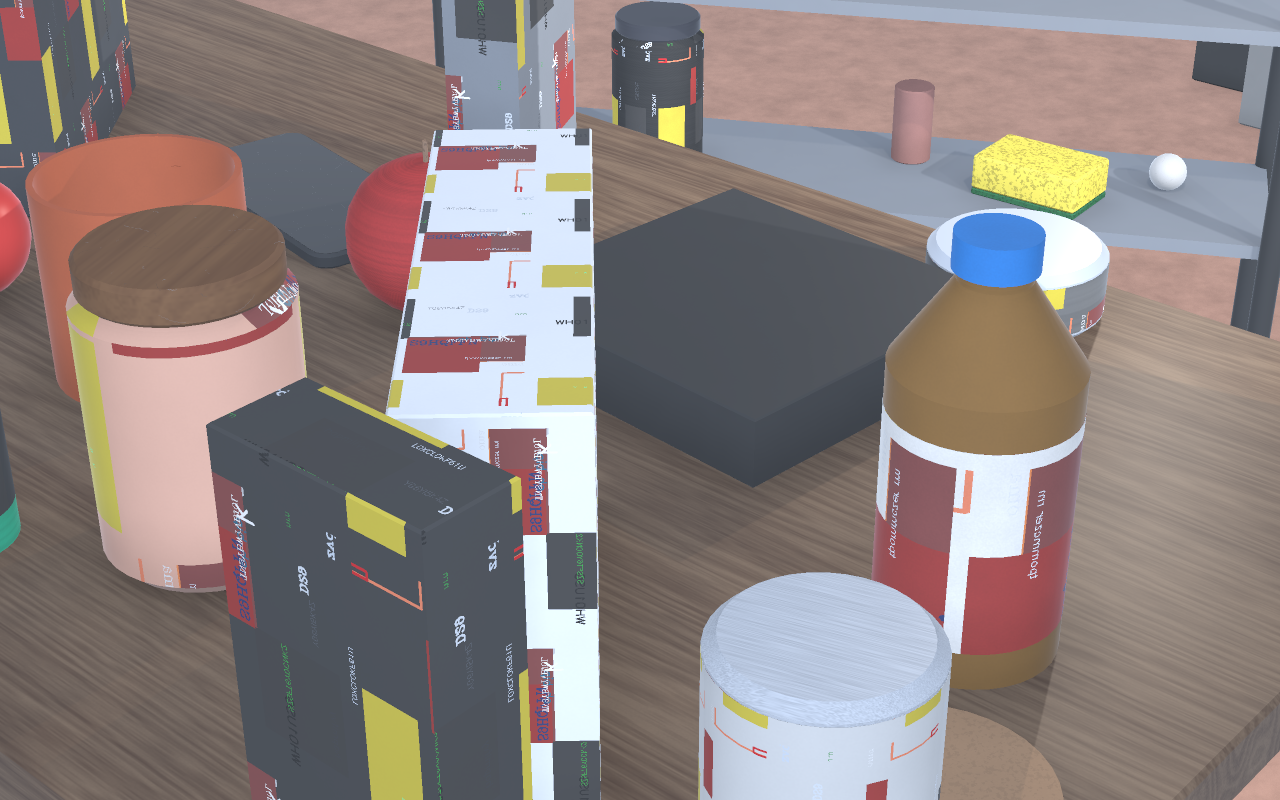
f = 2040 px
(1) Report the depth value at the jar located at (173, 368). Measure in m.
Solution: Roughly 0.716 metres from the viewpoint.
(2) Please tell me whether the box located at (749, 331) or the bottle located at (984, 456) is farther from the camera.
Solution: The more distant is the box.
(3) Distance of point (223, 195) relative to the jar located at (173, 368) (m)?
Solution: Looks like 0.171 metres.
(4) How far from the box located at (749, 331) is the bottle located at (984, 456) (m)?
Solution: 0.230 metres or so.
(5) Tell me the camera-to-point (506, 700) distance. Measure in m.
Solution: Close to 0.535 metres.
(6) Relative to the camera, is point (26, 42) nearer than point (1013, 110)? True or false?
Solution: True
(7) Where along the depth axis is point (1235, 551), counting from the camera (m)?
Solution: Around 0.791 metres.
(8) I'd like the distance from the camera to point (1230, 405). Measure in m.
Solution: That's 0.892 metres.
